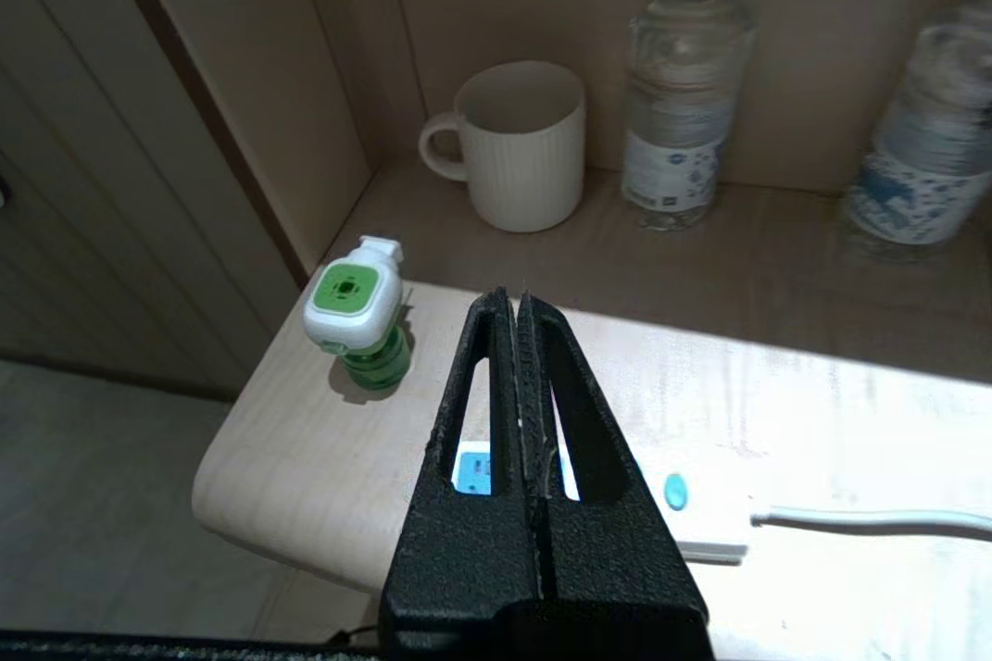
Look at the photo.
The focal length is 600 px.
In this picture, how far from the camera is the ribbed white mug seen at column 517, row 117 (centimetres)? Answer: Depth: 44.8 centimeters.
width of the ribbed white mug seen at column 517, row 117 (centimetres)? Answer: 11.7 centimeters or so.
